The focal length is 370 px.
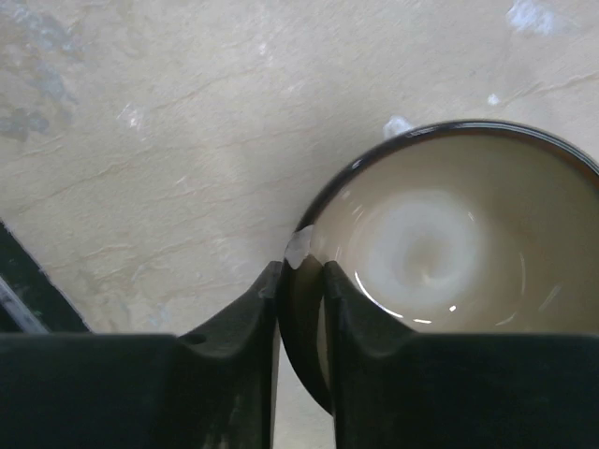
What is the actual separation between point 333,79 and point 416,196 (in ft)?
0.200

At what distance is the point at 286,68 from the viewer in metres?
0.155

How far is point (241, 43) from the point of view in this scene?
15.3cm

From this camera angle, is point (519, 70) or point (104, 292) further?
point (104, 292)

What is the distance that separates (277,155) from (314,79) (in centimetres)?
3.6

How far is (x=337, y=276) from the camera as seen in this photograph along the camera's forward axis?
122 mm

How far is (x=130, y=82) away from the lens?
15.8cm

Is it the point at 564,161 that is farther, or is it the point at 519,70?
the point at 519,70

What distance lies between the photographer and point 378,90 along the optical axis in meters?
0.156

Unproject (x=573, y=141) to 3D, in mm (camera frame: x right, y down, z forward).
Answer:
(117, -38, 159)

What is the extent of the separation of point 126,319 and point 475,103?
7.61 inches

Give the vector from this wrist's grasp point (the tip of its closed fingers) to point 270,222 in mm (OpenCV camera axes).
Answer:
(-15, -19, 21)

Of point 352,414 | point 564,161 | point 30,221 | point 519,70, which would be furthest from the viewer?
point 30,221

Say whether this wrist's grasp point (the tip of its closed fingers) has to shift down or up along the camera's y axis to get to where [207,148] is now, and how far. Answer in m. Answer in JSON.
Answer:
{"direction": "up", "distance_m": 0.052}

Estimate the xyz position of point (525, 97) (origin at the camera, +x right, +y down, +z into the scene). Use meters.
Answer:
(0.094, -0.056, 0.155)

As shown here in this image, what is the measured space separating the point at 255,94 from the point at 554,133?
13.1 cm

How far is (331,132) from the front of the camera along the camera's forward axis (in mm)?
160

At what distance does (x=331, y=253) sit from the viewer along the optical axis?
15.4 centimetres

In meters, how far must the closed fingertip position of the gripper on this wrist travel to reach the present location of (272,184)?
0.042

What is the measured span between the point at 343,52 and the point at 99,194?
0.127 m

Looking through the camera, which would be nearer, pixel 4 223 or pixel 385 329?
pixel 385 329

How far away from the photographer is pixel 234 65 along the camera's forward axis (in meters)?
0.155

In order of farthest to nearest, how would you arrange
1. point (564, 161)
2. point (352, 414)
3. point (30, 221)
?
point (30, 221), point (564, 161), point (352, 414)

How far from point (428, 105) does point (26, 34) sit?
0.569 feet

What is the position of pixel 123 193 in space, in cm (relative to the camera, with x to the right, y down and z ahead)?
(-8.5, -1.7, 16.9)

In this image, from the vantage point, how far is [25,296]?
20.1cm

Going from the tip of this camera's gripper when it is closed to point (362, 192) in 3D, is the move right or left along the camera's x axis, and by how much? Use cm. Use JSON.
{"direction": "right", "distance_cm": 2.4}
